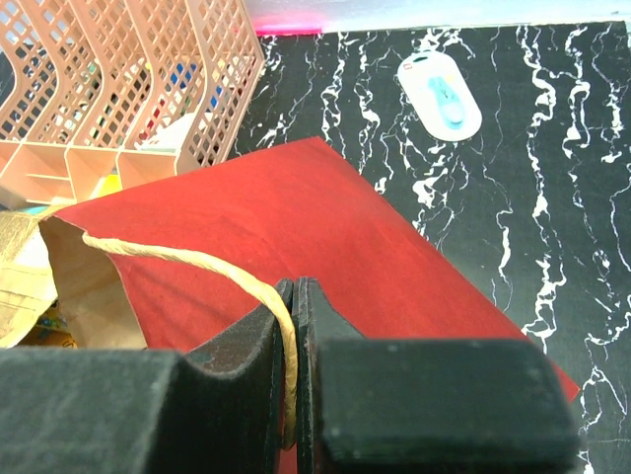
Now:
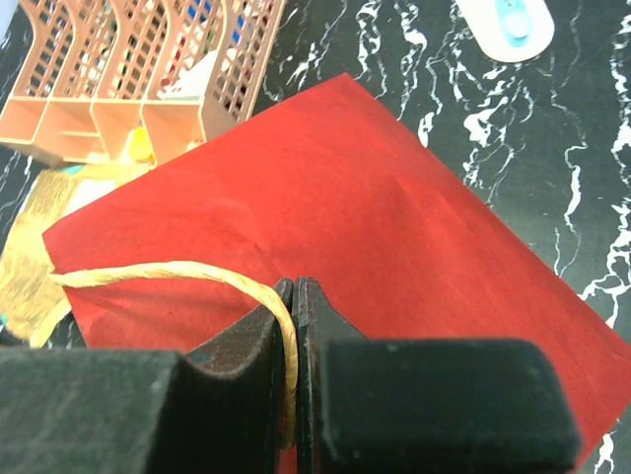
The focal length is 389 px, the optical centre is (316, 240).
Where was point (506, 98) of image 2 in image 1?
[446, 169]
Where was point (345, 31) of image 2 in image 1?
[310, 106]
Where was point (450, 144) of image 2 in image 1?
[401, 205]
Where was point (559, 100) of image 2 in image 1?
[489, 173]
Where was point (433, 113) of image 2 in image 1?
[386, 178]
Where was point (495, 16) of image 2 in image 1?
[436, 104]
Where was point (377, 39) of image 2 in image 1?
[338, 115]
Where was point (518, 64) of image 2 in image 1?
[455, 143]
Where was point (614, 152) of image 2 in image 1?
[534, 217]
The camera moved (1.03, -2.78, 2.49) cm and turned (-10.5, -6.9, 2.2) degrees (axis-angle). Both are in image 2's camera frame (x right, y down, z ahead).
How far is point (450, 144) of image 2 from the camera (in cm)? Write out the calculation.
Same point in image 1: (401, 205)
Lens distortion: small
Without the rotation = (401, 205) rotated by (10.5, 6.9, -2.2) degrees = (453, 124)
Disparity in y = 124 - 144 = -20 px
Pixels from centre = 124 - 240 = -116 px
Depth = (focal length * move down - pixels from centre * move ahead) / disparity = (389 * (-2.78) - (-116) * 2.49) / (-20) = (-1081.42 - (-288.84)) / (-20) = -792.58 / (-20) = 39.6 cm
